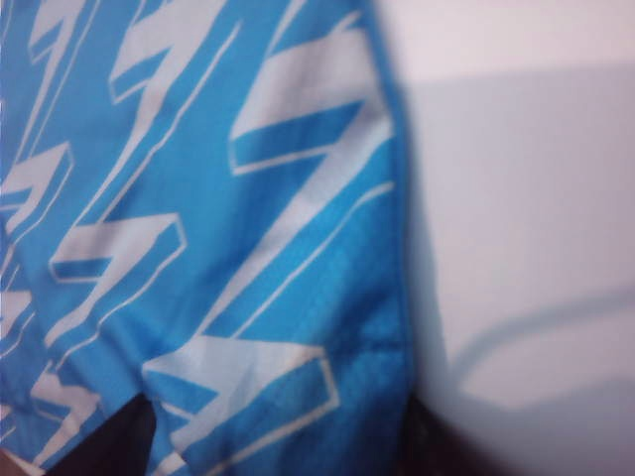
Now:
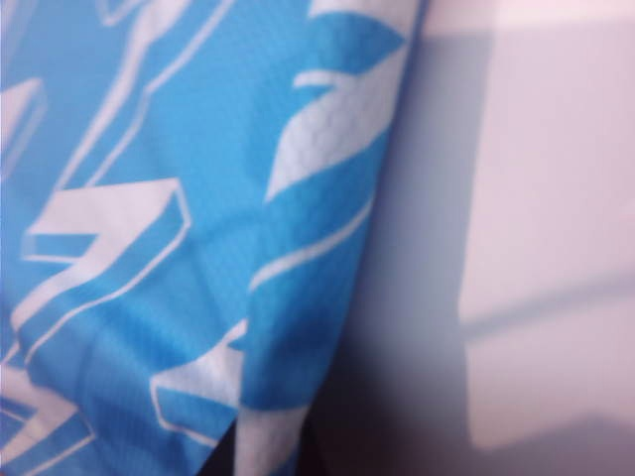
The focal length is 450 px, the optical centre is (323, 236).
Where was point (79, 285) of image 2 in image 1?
[82, 324]
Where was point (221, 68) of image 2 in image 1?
[183, 154]
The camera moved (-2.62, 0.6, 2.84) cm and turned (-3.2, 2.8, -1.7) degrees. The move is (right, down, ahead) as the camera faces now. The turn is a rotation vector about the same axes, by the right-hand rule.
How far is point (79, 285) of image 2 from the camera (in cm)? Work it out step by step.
In image 1: (82, 324)
Lens distortion: small
Corrected for the turn = (82, 324) rotated by (3.2, -2.8, 1.7) degrees = (53, 293)
Parallax in x = 53 - 79 = -26 px
Pixels from centre = 53 - 323 = -270 px
Depth = (focal length * move right - pixels from centre * move ahead) / parallax = (450 * (-2.62) - (-270) * 2.84) / (-26) = (-1179 - (-766.8)) / (-26) = -412.2 / (-26) = 15.9 cm
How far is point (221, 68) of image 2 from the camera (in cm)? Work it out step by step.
In image 1: (183, 154)
Lens distortion: small
Corrected for the turn = (183, 154) rotated by (3.2, -2.8, 1.7) degrees = (160, 122)
Parallax in x = 160 - 221 = -61 px
Pixels from centre = 160 - 323 = -163 px
Depth = (focal length * move right - pixels from centre * move ahead) / parallax = (450 * (-2.62) - (-163) * 2.84) / (-61) = (-1179 - (-462.92)) / (-61) = -716.08 / (-61) = 11.7 cm
